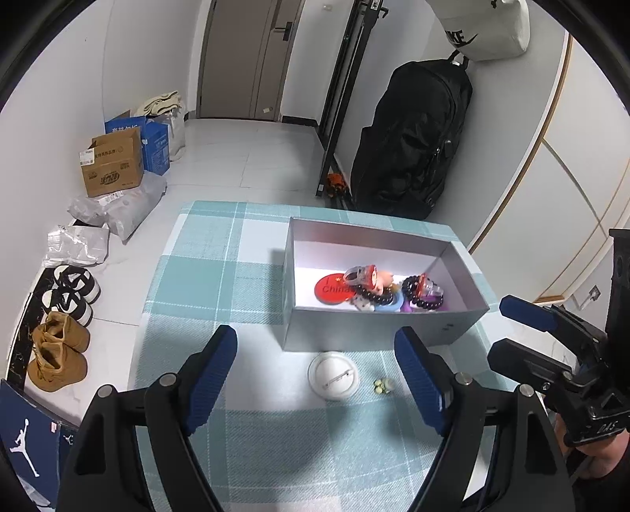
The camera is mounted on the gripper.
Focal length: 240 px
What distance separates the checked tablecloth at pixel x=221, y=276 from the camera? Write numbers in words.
Nine inches
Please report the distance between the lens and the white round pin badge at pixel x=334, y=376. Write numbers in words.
Seven inches
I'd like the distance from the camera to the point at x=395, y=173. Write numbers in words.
Nineteen inches
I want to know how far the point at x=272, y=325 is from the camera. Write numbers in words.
Eight inches
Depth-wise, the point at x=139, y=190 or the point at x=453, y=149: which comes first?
The point at x=453, y=149
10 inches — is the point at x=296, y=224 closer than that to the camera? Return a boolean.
True
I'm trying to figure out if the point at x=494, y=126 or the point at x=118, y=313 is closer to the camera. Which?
The point at x=494, y=126
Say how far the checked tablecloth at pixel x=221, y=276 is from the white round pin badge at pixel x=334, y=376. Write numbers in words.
Six inches
